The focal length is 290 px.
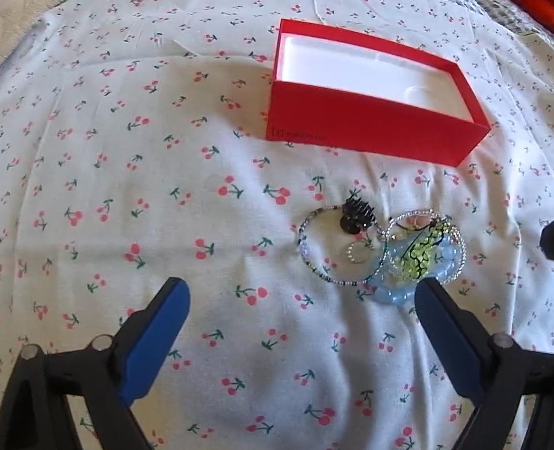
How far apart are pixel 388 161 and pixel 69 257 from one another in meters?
0.25

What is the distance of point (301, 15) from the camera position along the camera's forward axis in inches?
11.32

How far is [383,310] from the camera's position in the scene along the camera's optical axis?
0.573 ft

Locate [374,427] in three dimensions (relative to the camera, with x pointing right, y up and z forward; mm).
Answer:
(57, -127, 142)

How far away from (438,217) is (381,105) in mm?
101

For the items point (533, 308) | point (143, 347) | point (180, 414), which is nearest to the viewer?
point (143, 347)

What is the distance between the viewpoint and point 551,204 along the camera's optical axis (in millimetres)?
220

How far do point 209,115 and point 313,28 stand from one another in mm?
117

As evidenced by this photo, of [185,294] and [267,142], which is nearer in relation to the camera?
[185,294]

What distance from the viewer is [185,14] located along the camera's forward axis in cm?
25.7

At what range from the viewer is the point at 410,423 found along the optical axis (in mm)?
142

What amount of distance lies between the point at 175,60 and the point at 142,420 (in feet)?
0.95

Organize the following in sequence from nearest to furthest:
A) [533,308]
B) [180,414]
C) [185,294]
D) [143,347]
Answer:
[143,347]
[185,294]
[180,414]
[533,308]

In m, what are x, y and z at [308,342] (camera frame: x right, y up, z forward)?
(0.017, -0.070, 0.163)

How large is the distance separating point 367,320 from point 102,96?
28.2 centimetres

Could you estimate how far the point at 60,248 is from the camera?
0.546 feet

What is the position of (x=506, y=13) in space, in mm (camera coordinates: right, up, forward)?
(531, 488, 384)

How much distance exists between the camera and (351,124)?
194 mm

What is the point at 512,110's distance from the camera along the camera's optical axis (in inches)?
11.02

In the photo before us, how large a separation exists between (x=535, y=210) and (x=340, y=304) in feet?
0.79

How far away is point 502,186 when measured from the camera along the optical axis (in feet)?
0.69

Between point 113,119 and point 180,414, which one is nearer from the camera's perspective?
point 180,414
